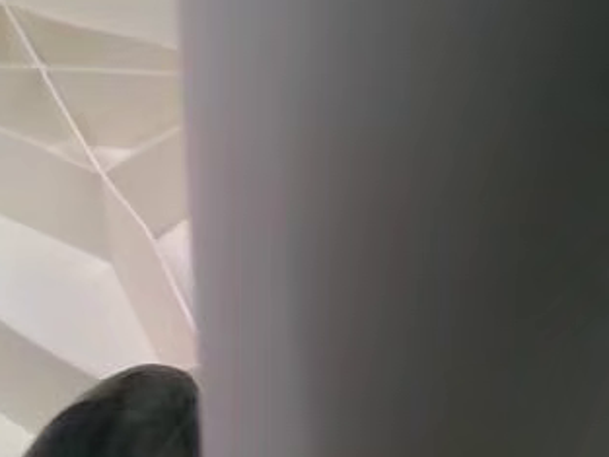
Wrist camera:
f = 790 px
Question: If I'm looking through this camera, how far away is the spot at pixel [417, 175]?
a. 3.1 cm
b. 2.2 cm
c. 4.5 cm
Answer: c

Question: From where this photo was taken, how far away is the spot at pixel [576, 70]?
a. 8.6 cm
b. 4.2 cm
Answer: b

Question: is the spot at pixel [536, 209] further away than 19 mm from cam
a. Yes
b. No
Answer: a

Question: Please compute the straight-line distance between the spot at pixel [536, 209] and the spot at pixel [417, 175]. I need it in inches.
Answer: 0.3 in

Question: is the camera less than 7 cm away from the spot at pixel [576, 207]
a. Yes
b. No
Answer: a

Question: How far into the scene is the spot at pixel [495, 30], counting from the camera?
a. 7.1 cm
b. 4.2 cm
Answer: b

